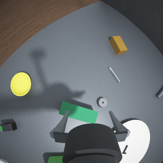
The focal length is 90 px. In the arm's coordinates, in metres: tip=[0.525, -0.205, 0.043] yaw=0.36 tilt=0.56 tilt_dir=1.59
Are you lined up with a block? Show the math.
Block: at (78, 112)
Going straight down, the gripper lands at: (82, 109)
Gap right in the picture ≈ -0.010 m
Gap up in the picture ≈ -0.009 m
Picture right, in the arm's axes = (cos(yaw), sin(yaw)) = (cos(0.36), sin(0.36)) = (0.936, 0.352)
Picture up, in the arm's axes = (-sin(yaw), cos(yaw)) = (-0.352, 0.936)
Move = gap right · picture right + gap up · picture up = -0.010 · (0.936, 0.352) + (-0.009) · (-0.352, 0.936) = (-0.006, -0.012) m
New position = tip + move = (0.525, -0.205) + (-0.006, -0.012) = (0.519, -0.217) m
Distance to move = √((-0.006)² + (-0.012)²) = 0.013 m
Lined up (within 0.02 m)? 0.013 < 0.02, so yes
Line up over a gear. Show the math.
Gear: at (102, 102)
Going straight down, the gripper lands at: (82, 109)
Gap right in the picture ≈ 0.084 m
Gap up in the picture ≈ 0.022 m
Picture right, in the arm's axes = (cos(yaw), sin(yaw)) = (cos(0.36), sin(0.36)) = (0.936, 0.352)
Picture up, in the arm's axes = (-sin(yaw), cos(yaw)) = (-0.352, 0.936)
Move = gap right · picture right + gap up · picture up = 0.084 · (0.936, 0.352) + 0.022 · (-0.352, 0.936) = (0.071, 0.050) m
New position = tip + move = (0.525, -0.205) + (0.071, 0.050) = (0.596, -0.155) m
Distance to move = √(0.071² + 0.050²) = 0.087 m
Lined up already (within 0.02 m)? 0.087 ≥ 0.02, so no
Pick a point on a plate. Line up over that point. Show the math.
Plate: at (135, 142)
Going straight down, the gripper lands at: (82, 109)
Gap right in the picture ≈ 0.251 m
Gap up in the picture ≈ -0.169 m
Picture right, in the arm's axes = (cos(yaw), sin(yaw)) = (cos(0.36), sin(0.36)) = (0.936, 0.352)
Picture up, in the arm's axes = (-sin(yaw), cos(yaw)) = (-0.352, 0.936)
Move = gap right · picture right + gap up · picture up = 0.251 · (0.936, 0.352) + (-0.169) · (-0.352, 0.936) = (0.294, -0.070) m
New position = tip + move = (0.525, -0.205) + (0.294, -0.070) = (0.819, -0.275) m
Distance to move = √(0.294² + (-0.070)²) = 0.302 m
Lined up already (within 0.02 m)? 0.302 ≥ 0.02, so no
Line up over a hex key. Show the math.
Hex key: at (125, 150)
Going straight down, the gripper lands at: (82, 109)
Gap right in the picture ≈ 0.190 m
Gap up in the picture ≈ -0.190 m
Picture right, in the arm's axes = (cos(yaw), sin(yaw)) = (cos(0.36), sin(0.36)) = (0.936, 0.352)
Picture up, in the arm's axes = (-sin(yaw), cos(yaw)) = (-0.352, 0.936)
Move = gap right · picture right + gap up · picture up = 0.190 · (0.936, 0.352) + (-0.190) · (-0.352, 0.936) = (0.245, -0.111) m
New position = tip + move = (0.525, -0.205) + (0.245, -0.111) = (0.770, -0.316) m
Distance to move = √(0.245² + (-0.111)²) = 0.269 m
Lined up already (within 0.02 m)? 0.269 ≥ 0.02, so no
